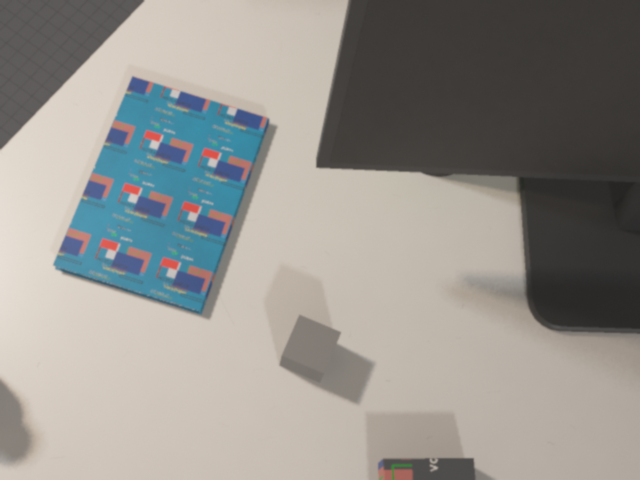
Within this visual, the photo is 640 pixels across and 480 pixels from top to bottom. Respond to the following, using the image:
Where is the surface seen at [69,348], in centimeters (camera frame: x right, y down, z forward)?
(-20.0, 8.6, 76.6)

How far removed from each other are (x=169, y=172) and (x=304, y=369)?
0.20 metres

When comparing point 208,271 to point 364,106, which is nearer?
point 364,106

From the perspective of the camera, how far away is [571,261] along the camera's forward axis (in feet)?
2.69

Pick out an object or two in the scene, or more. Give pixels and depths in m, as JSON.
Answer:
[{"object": "book", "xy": [163, 195], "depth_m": 0.806}]

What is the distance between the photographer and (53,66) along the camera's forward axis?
1.60 metres

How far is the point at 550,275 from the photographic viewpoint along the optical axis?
0.81m

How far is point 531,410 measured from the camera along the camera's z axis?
782 mm

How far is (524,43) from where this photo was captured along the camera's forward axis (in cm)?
53.4

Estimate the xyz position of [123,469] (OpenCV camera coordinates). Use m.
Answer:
(-0.151, 0.176, 0.737)

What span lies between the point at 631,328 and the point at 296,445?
29.7 cm

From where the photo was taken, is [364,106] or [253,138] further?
[253,138]

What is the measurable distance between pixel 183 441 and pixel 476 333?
255 millimetres

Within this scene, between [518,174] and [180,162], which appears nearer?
[518,174]

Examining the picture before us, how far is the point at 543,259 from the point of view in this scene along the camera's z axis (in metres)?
0.82

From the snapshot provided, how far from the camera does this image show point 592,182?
33.37 inches

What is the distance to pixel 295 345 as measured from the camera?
746mm

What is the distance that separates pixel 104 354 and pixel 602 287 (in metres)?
0.42
